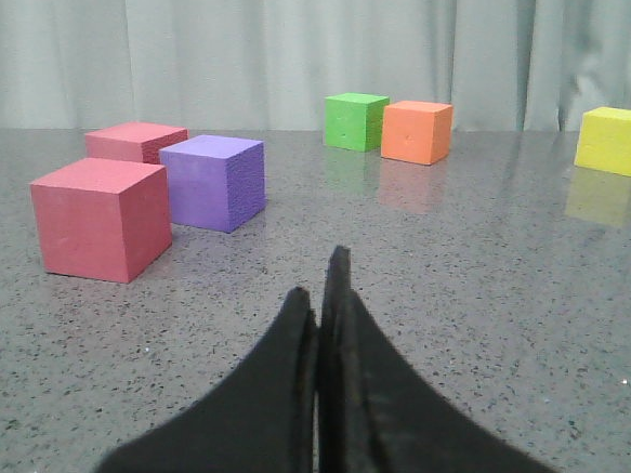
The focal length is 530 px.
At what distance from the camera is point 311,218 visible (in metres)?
0.446

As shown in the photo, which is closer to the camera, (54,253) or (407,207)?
(54,253)

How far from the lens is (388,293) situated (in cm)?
33.1

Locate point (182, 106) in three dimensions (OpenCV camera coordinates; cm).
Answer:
(-18.7, -18.2, 74.2)

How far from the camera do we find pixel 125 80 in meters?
0.729

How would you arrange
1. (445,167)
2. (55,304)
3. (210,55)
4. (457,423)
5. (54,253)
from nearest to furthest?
1. (457,423)
2. (55,304)
3. (54,253)
4. (445,167)
5. (210,55)

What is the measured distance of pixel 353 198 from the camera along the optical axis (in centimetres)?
49.1

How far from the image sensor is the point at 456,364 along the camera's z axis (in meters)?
0.269

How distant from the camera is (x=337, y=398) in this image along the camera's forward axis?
0.088 meters

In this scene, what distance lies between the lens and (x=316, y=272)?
0.357 meters

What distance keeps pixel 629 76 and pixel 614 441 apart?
0.694 meters

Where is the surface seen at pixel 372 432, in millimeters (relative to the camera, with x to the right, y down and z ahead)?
(7, 24, 68)

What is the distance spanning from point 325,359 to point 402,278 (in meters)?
0.249

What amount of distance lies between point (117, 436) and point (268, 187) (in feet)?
1.055

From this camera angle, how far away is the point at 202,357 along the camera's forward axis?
0.899 ft

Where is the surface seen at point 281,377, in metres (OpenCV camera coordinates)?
(-0.005, 0.021, 0.082)

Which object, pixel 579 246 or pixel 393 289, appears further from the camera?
pixel 579 246

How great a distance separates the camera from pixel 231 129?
75.5 centimetres

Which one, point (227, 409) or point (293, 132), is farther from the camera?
point (293, 132)

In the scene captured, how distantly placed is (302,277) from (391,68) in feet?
1.544

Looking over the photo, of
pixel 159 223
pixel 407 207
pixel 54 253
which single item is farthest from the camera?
pixel 407 207

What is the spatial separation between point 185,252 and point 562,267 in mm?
263

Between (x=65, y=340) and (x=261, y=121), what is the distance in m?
0.517
